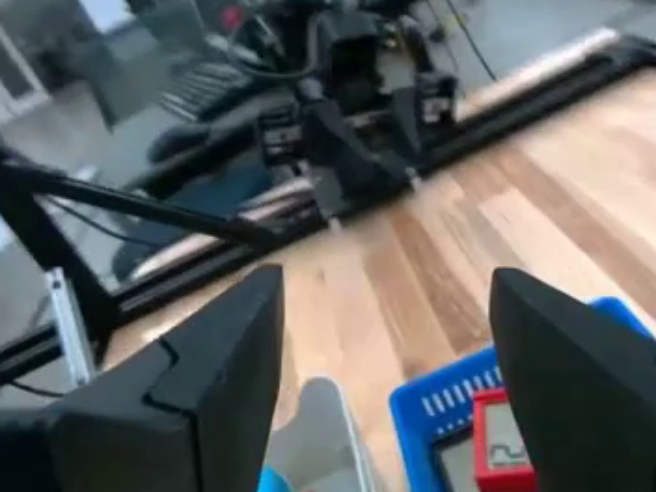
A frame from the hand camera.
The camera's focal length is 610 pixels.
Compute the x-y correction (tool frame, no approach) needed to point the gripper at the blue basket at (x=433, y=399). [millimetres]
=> 53 millimetres right / 202 millimetres down.
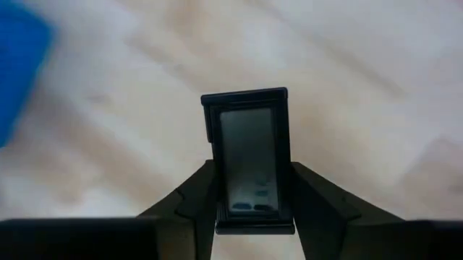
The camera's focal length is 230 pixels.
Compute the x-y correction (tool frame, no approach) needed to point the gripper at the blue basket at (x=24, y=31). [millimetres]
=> 182 millimetres left / 66 millimetres up.
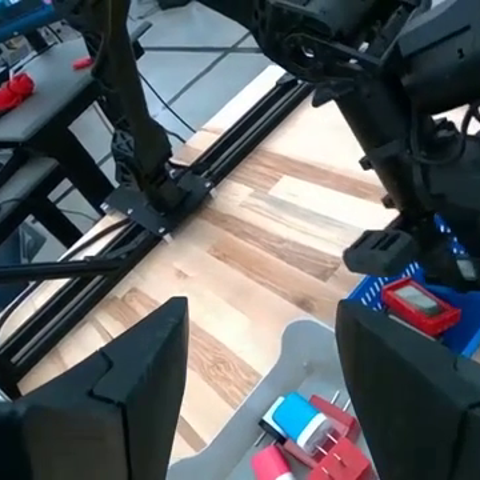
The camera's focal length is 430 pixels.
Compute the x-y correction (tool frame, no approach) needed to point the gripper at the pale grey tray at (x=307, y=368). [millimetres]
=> 73 millimetres right / 213 millimetres down.
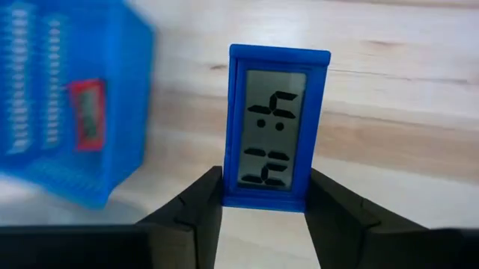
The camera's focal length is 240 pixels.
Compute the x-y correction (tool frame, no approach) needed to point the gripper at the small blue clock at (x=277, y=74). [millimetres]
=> 2 millimetres right / 46 millimetres up.
